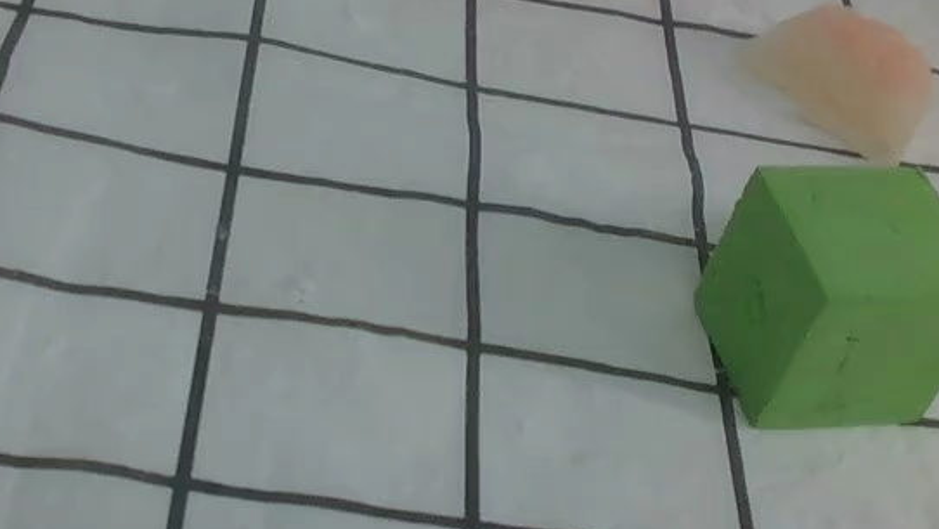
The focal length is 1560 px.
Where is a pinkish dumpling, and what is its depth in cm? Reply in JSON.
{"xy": [842, 78], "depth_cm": 36.6}
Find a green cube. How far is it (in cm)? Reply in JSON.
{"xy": [848, 297], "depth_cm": 26.6}
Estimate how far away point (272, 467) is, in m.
0.263
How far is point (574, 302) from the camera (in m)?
0.306
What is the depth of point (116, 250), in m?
0.290
